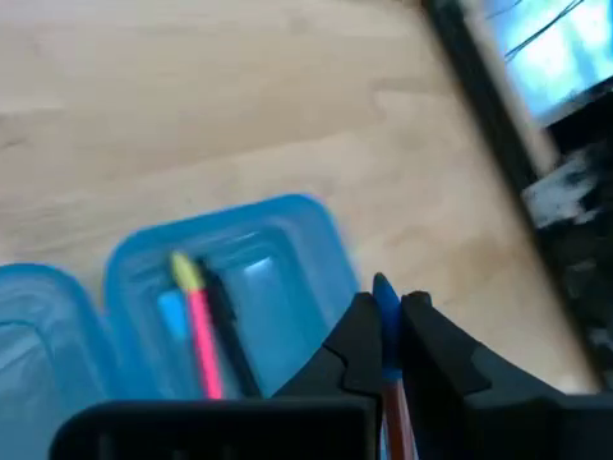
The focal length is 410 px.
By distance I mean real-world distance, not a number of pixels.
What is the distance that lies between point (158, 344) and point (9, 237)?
0.283ft

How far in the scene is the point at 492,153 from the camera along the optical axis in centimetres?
48.8

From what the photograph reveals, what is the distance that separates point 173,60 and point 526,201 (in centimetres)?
41.8

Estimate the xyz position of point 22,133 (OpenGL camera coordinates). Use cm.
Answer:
(-14.4, 4.9, -22.4)

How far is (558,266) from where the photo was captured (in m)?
0.47

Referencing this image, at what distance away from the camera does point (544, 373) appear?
419 mm

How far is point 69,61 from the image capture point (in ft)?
0.81

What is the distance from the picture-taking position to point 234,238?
265mm

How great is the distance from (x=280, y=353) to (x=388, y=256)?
13.0 centimetres

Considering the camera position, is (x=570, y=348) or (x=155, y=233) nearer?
(x=155, y=233)

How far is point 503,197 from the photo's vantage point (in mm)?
476

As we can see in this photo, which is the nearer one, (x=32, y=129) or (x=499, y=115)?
(x=32, y=129)

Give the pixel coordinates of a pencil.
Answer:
(388, 335)

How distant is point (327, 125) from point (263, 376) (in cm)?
20.4

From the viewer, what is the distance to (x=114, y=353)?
0.21 meters

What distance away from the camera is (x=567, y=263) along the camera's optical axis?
0.47m

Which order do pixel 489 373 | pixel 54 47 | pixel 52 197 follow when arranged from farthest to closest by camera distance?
pixel 54 47 > pixel 52 197 > pixel 489 373

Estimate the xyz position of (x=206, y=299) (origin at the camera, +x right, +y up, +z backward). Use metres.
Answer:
(-0.056, -0.040, -0.242)
